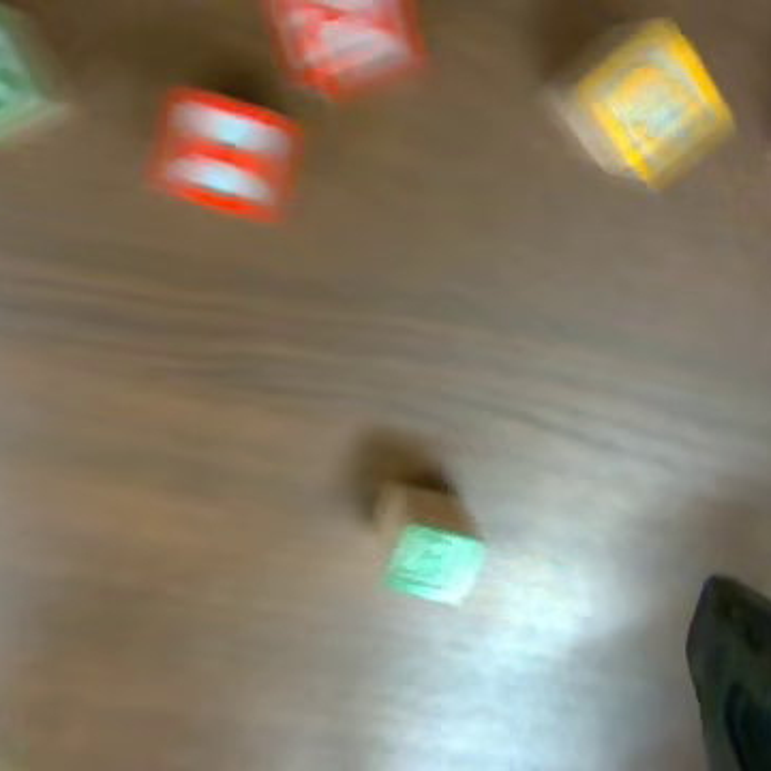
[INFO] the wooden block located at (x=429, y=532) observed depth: 0.260 meters
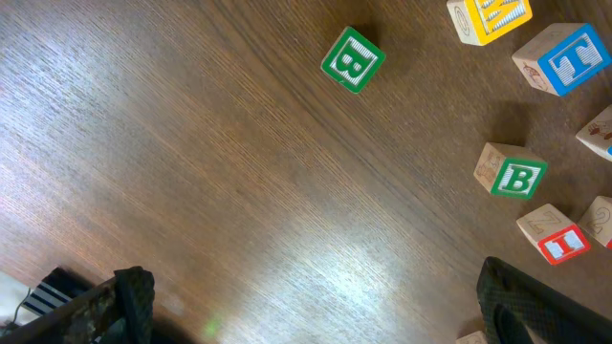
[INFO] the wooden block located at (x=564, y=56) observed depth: 0.181 meters
